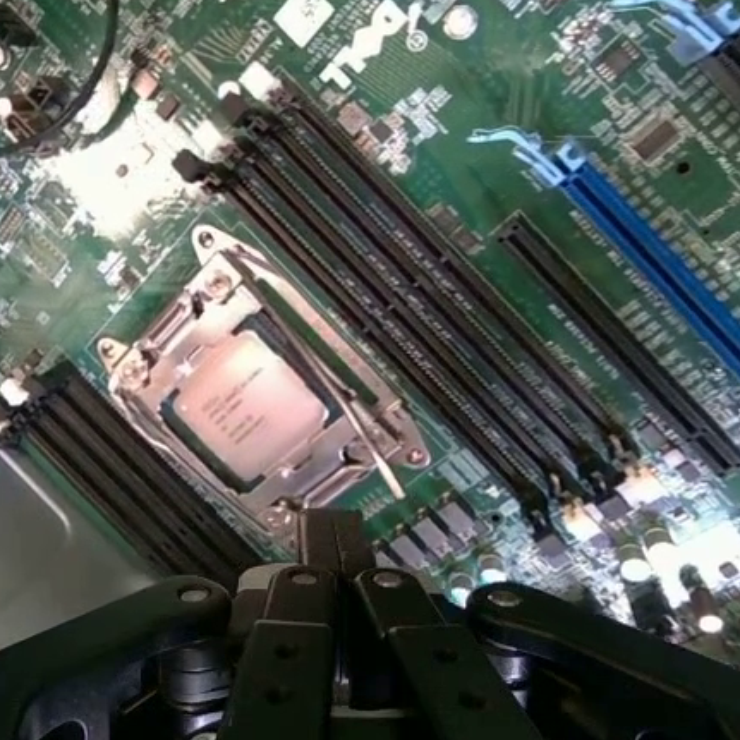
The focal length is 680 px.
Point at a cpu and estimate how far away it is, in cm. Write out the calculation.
Location: (246, 406)
Edge pixels: (203, 361), (298, 456)
Size in the image = √((298 − 203)² + (456 − 361)²) = 134 px
Real size ≈ 4.4 cm
Distance = focal length × real size ÷ size in the image = 680 × 4.4 ÷ 134 = 22.3 cm
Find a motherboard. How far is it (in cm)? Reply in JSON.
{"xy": [418, 136], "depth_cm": 18.6}
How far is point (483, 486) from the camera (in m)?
0.21
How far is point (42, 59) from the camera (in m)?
0.21
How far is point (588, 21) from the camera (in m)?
0.17
